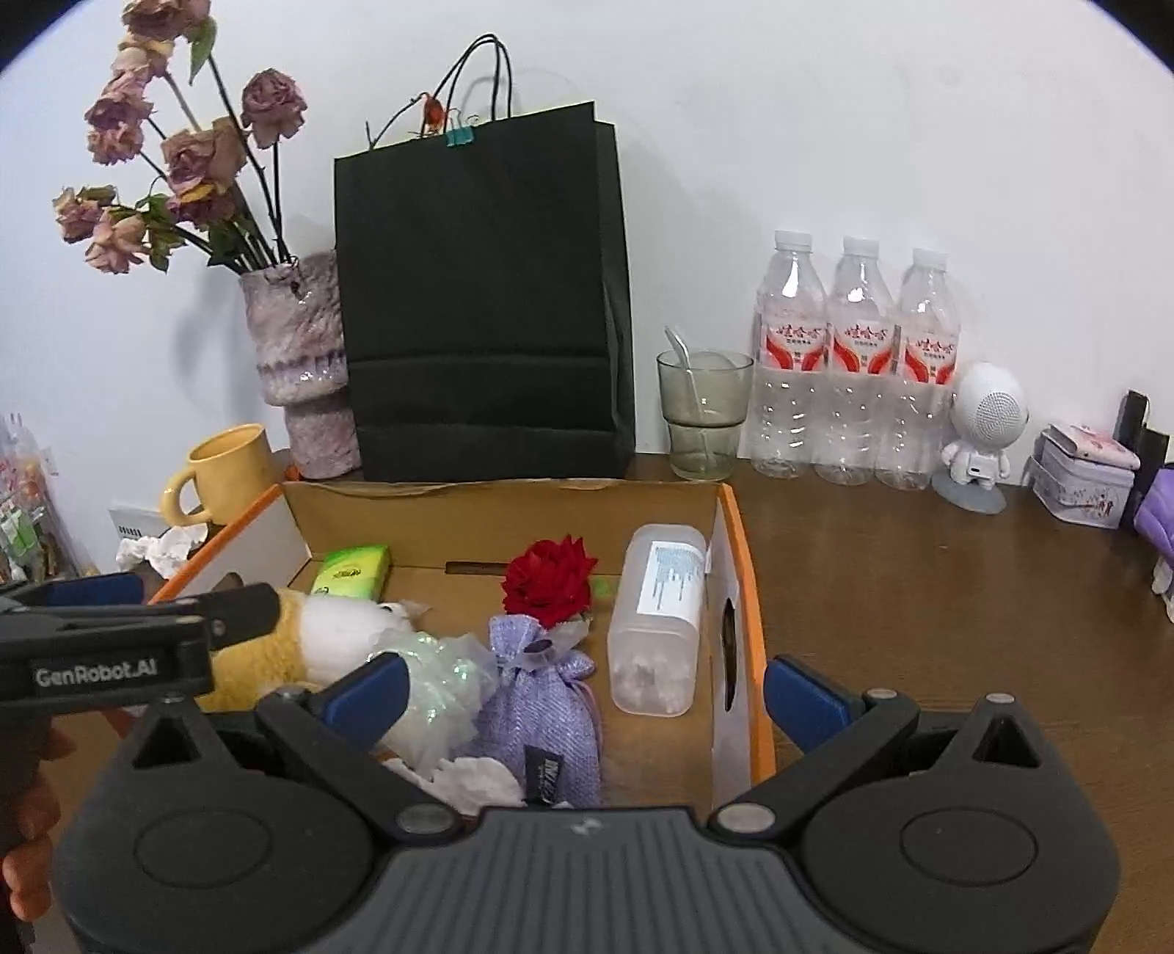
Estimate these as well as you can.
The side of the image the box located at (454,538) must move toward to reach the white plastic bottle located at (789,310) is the right.
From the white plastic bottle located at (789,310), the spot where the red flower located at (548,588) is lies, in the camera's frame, 187 mm to the left, 213 mm down and 109 mm back.
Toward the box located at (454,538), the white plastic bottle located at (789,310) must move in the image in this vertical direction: down.
